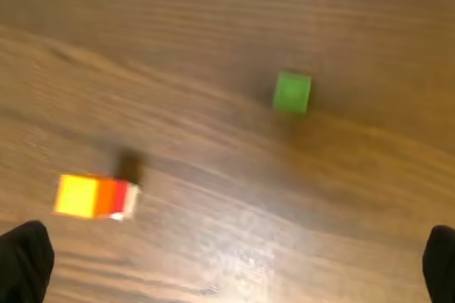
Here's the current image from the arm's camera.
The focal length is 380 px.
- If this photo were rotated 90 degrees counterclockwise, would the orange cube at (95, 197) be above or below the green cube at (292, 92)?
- below
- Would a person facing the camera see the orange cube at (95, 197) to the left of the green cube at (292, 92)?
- no
